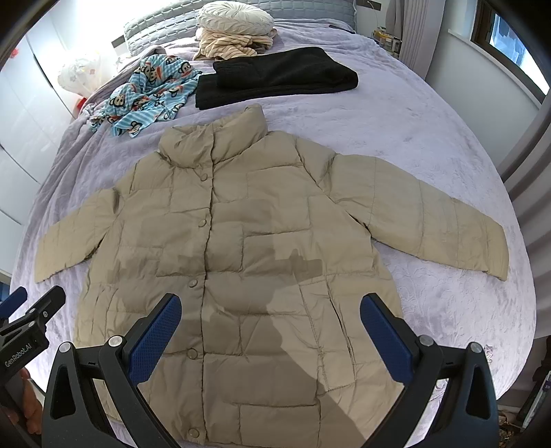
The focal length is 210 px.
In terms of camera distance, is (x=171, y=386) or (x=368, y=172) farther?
(x=368, y=172)

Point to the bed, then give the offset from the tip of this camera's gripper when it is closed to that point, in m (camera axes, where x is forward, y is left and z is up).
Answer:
(430, 137), offset (0.273, -0.423, 0.298)

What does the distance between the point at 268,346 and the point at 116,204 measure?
40.1 centimetres

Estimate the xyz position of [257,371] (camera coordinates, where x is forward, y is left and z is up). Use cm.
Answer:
(22.8, 1.6, -16.8)

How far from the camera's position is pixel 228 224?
33.4 cm

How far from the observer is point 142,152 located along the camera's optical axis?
0.45 m

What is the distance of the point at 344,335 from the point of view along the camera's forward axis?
23.6 centimetres

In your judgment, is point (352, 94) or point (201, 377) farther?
point (352, 94)

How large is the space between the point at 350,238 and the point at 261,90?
1.559ft

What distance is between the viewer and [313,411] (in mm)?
197

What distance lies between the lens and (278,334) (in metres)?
0.24

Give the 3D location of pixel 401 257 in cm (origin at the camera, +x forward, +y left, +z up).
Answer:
(28.7, -20.4, -3.2)

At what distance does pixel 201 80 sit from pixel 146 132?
0.25m

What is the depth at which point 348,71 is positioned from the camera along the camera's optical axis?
457 millimetres

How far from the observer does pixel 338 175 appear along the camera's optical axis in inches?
12.78

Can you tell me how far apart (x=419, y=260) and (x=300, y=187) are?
0.755ft

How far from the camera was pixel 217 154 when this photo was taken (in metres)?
0.38

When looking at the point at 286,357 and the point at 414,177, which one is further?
the point at 414,177
